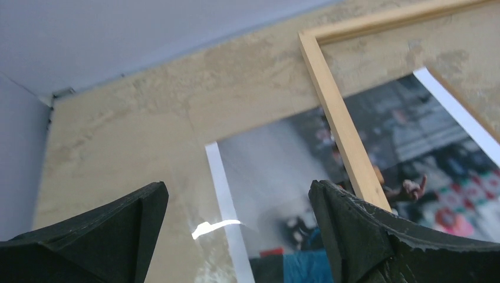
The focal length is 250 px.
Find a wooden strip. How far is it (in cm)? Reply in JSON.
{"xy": [367, 187], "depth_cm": 24.0}
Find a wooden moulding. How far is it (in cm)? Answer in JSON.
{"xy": [367, 25], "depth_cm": 36.8}
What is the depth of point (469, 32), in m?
0.343
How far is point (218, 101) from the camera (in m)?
0.361
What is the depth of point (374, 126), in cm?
29.5
